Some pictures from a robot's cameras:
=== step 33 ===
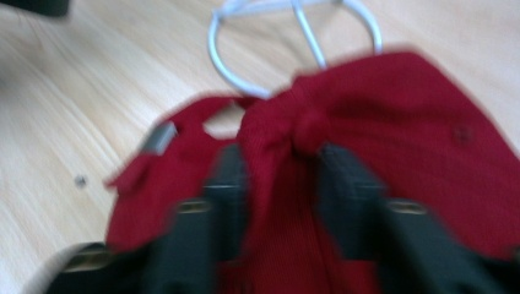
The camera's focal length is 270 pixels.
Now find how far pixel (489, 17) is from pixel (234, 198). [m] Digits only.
0.282
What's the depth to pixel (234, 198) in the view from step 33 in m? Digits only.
0.073
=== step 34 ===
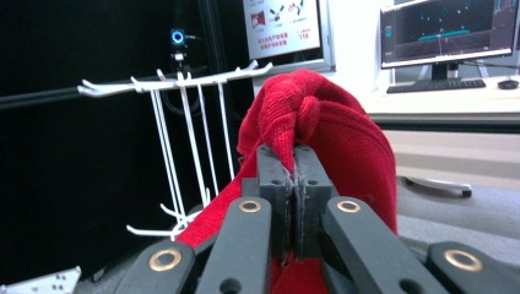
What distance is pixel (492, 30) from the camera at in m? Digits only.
1.300
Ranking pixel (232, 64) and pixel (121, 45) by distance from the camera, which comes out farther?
pixel (232, 64)
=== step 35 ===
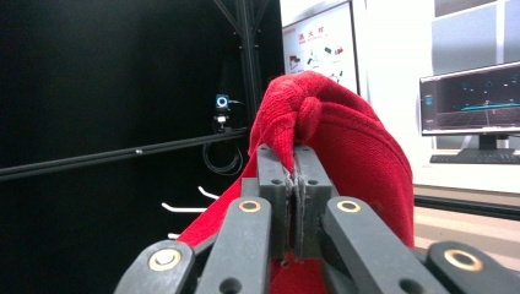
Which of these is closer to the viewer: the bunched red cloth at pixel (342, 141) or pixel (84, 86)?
bunched red cloth at pixel (342, 141)
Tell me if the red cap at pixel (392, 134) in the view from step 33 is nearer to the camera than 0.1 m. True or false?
False
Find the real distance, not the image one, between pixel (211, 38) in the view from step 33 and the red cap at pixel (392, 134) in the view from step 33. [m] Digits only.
0.150
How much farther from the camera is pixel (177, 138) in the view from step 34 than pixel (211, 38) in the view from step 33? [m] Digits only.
1.293
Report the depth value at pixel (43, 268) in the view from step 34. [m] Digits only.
1.112
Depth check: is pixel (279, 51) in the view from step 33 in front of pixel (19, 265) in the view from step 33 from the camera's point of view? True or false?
False
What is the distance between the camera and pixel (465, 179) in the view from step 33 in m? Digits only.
0.141
